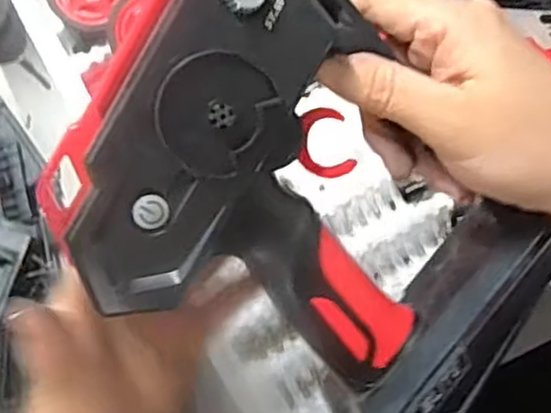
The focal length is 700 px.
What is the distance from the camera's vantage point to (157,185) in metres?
0.245

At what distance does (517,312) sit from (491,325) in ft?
0.040

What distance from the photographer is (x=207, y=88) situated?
24.6cm

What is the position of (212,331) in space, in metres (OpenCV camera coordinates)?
(-0.029, 0.057, 0.319)

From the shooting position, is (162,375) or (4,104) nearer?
(162,375)

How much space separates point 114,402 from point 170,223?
83mm

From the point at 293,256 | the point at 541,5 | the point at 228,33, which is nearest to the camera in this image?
the point at 228,33

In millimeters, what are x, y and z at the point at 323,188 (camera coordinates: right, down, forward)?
(31, -11, 446)

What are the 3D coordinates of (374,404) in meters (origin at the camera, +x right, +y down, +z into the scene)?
(0.041, 0.083, 0.290)

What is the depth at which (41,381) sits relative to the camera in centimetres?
27.0

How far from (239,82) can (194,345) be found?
0.418 feet

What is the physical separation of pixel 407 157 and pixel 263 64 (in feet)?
0.241

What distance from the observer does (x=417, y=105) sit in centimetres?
25.0

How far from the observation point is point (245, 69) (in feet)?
0.806

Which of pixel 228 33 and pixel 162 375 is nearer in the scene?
pixel 228 33

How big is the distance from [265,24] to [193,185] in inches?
2.42

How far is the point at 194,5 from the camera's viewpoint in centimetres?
23.8

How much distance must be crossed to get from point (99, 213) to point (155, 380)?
93 millimetres

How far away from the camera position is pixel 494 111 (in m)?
0.239

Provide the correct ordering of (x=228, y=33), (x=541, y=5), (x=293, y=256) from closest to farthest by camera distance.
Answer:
(x=228, y=33) < (x=293, y=256) < (x=541, y=5)

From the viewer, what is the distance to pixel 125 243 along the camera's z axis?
24.9cm

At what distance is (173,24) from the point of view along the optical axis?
9.37 inches

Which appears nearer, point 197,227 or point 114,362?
point 197,227
